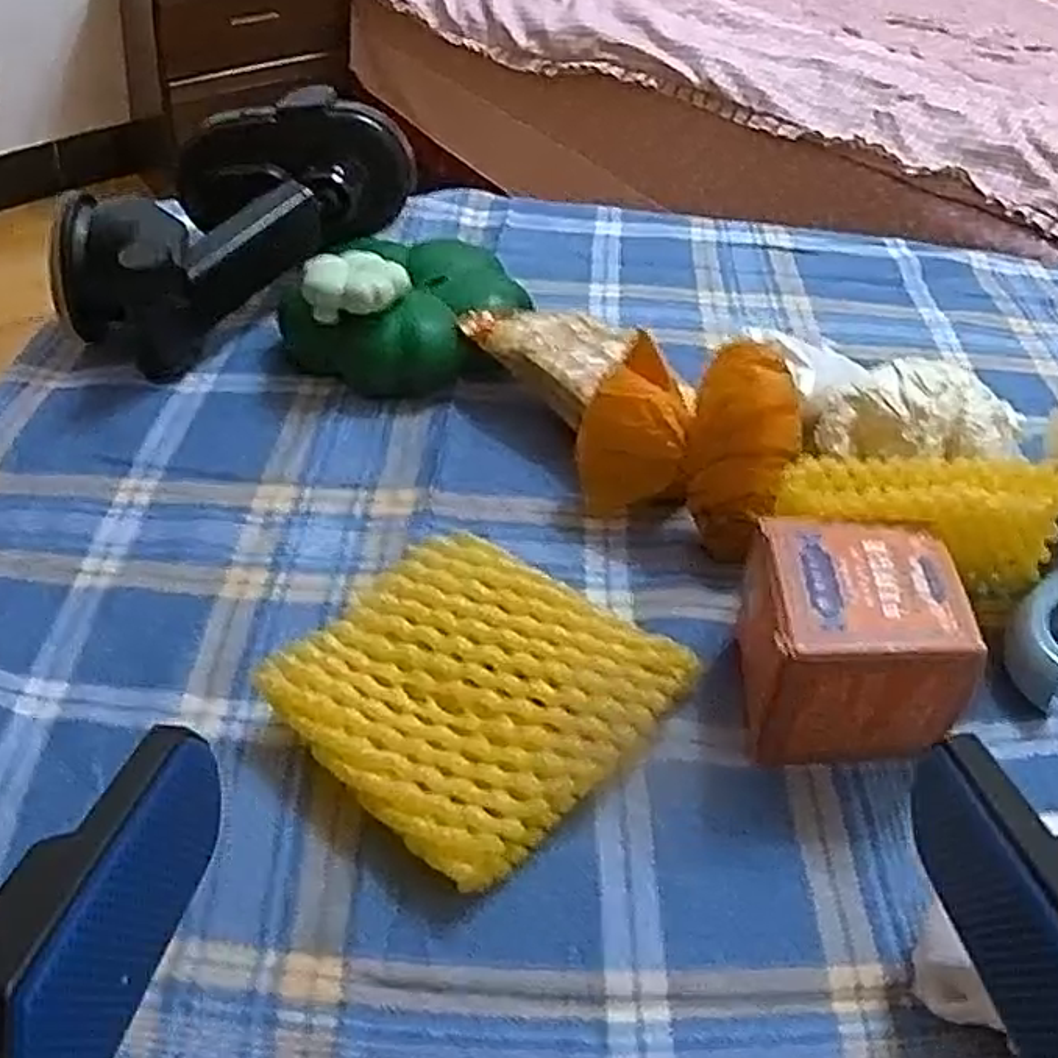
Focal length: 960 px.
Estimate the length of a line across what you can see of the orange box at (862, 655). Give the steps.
Real size ≈ 5.8 cm
Endpoints: (854, 524), (869, 758)
Size in pixels = √((869 − 854)² + (758 − 524)²) = 234 px
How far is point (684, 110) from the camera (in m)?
1.122
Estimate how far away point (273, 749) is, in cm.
22.1
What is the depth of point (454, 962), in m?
0.182
